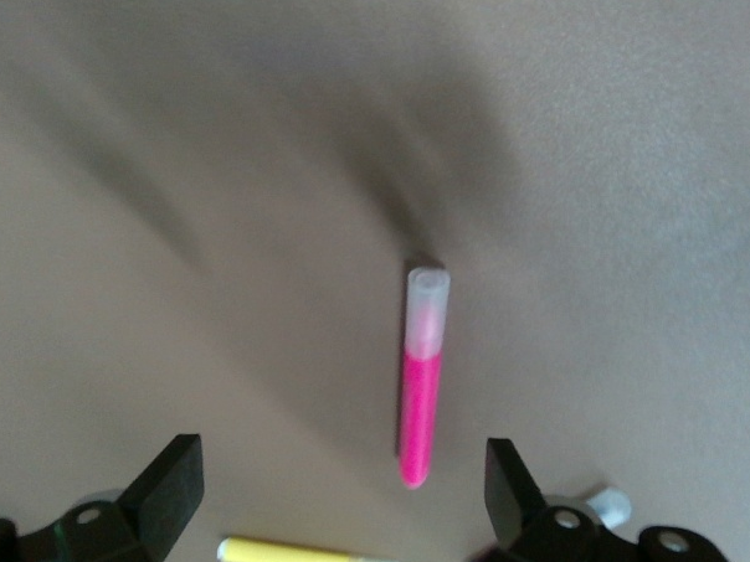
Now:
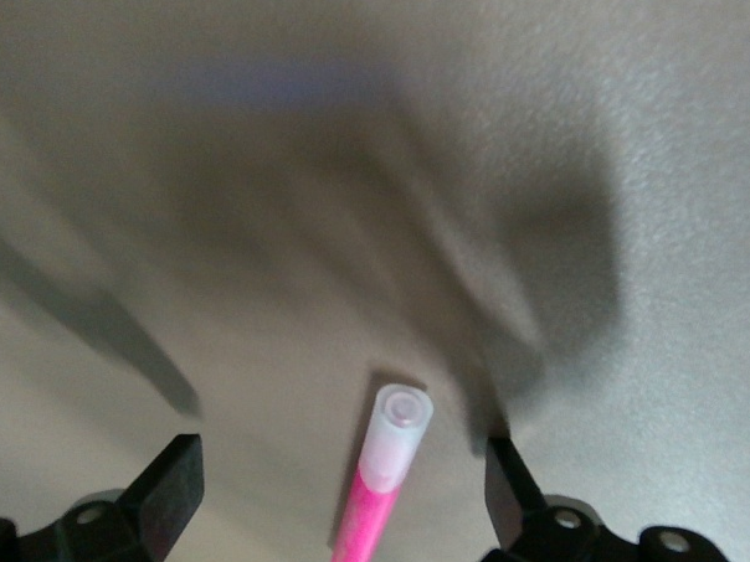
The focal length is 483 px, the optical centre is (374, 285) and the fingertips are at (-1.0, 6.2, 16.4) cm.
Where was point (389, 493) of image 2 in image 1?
[432, 356]
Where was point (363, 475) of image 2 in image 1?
[408, 349]
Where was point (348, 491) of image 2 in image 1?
[400, 379]
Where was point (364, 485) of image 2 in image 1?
[411, 358]
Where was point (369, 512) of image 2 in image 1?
[420, 383]
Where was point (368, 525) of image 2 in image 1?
[420, 399]
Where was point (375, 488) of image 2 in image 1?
[420, 356]
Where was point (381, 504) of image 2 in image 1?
[428, 370]
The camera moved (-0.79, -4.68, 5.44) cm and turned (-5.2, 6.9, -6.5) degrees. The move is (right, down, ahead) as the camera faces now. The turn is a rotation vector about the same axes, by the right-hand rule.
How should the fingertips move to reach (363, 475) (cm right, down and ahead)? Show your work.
In image 1: (408, 349)
Lens distortion: small
With the camera's turn undone = (408, 349) rotated by (5.2, -6.9, 6.5) degrees = (345, 305)
Disparity in y = 305 − 475 = -170 px
Pixels from centre = 305 − 285 = 20 px
Depth = (focal length × move down − pixels from centre × move ahead) ÷ disparity = (483 × (-4.68) − 20 × 5.44) ÷ (-170) = (-2260.44 − 108.8) ÷ (-170) = -2369.24 ÷ (-170) = 13.9 cm
Right of the camera = (x − centre x) × depth ÷ focal length = (363 − 374) × 13.9 ÷ 483 = -0.3 cm
Down from the camera = (y − centre y) × depth ÷ focal length = (475 − 285) × 13.9 ÷ 483 = 5.5 cm
From the fingertips = (right, down, depth) − fingertips = (-0.3, 5.5, 13.9) − (-1.0, 6.2, 16.4) = (0.7, -0.7, -2.5) cm
If I closed now, would that point be between the fingertips? yes
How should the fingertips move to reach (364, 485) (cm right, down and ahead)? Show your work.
In image 1: (411, 358)
Lens distortion: small
With the camera's turn undone = (411, 358) rotated by (5.2, -6.9, 6.5) degrees = (347, 314)
Disparity in y = 314 − 485 = -171 px
Pixels from centre = 314 − 285 = 29 px
Depth = (focal length × move down − pixels from centre × move ahead) ÷ disparity = (483 × (-4.68) − 29 × 5.44) ÷ (-171) = (-2260.44 − 157.76) ÷ (-171) = -2418.2 ÷ (-171) = 14.1 cm
Right of the camera = (x − centre x) × depth ÷ focal length = (364 − 374) × 14.1 ÷ 483 = -0.3 cm
Down from the camera = (y − centre y) × depth ÷ focal length = (485 − 285) × 14.1 ÷ 483 = 5.8 cm
From the fingertips = (right, down, depth) − fingertips = (-0.3, 5.8, 14.1) − (-1.0, 6.2, 16.4) = (0.7, -0.4, -2.3) cm
If I closed now, would that point be between the fingertips? yes
